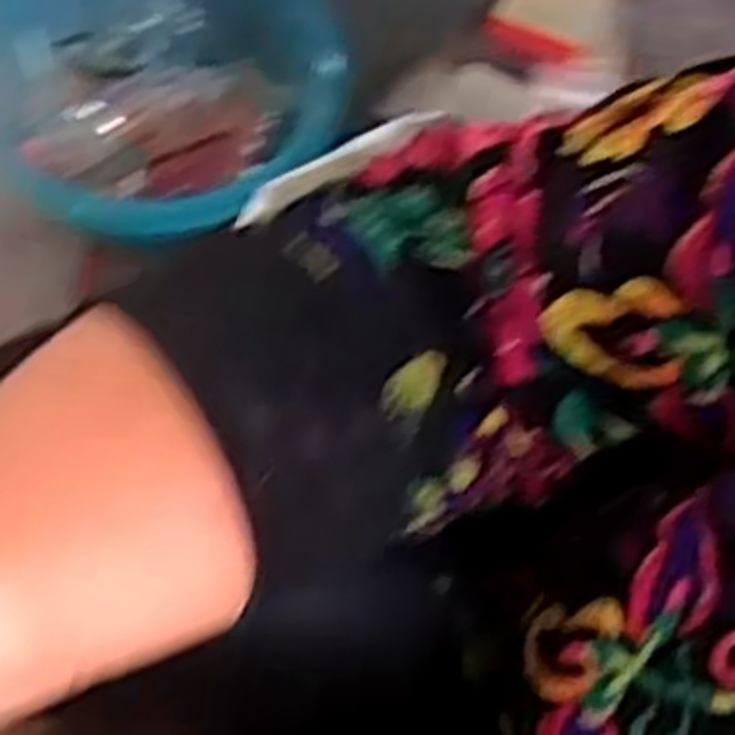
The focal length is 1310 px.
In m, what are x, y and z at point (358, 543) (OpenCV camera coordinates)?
(-0.003, 0.048, 0.368)

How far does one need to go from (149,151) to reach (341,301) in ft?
1.48

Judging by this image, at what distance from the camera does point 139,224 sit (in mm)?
704

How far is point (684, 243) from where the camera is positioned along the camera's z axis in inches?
11.96

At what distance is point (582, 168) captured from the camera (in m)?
0.34

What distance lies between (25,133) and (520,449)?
0.48 metres

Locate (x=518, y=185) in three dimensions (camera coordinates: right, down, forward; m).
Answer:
(0.039, -0.048, 0.352)

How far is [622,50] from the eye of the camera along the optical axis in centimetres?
88.4

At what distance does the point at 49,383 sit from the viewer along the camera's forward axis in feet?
1.03

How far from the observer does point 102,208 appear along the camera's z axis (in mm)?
696

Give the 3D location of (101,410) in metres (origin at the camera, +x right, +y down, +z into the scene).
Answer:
(-0.063, 0.010, 0.306)

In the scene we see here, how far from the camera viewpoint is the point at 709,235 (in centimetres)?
29.9

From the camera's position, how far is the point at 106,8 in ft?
2.64

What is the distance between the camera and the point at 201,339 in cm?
32.6
